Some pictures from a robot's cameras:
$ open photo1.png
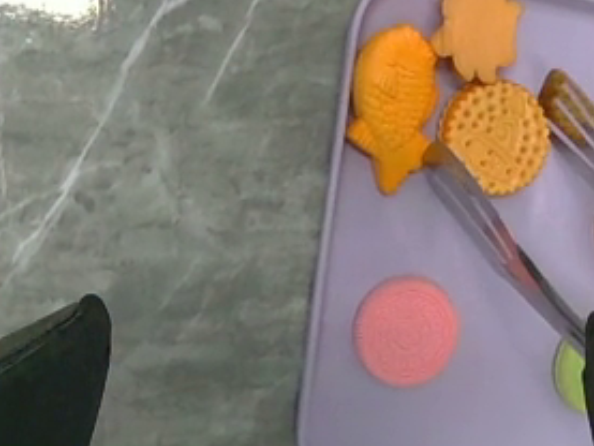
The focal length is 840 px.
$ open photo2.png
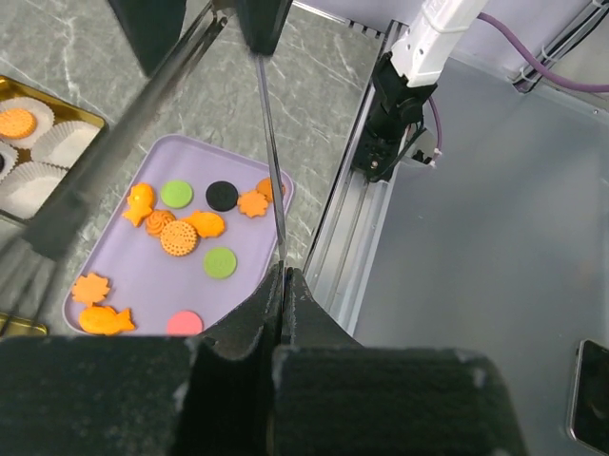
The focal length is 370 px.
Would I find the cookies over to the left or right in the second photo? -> left
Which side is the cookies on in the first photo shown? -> right
